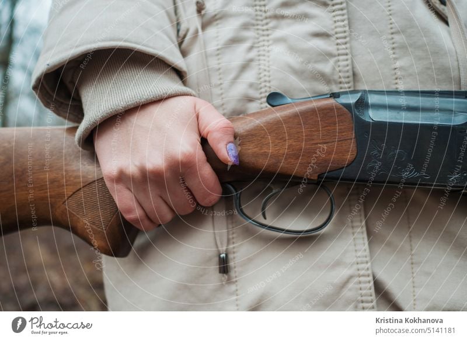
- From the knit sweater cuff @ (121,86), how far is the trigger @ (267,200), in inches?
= 5.2
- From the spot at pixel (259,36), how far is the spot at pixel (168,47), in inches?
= 2.7
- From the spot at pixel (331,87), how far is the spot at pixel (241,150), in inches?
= 3.3
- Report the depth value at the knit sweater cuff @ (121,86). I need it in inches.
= 13.6
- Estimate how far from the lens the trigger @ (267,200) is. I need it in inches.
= 14.5
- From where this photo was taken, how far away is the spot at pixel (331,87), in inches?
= 14.5
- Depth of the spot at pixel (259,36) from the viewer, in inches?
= 14.6
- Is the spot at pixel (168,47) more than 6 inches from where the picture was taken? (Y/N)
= Y
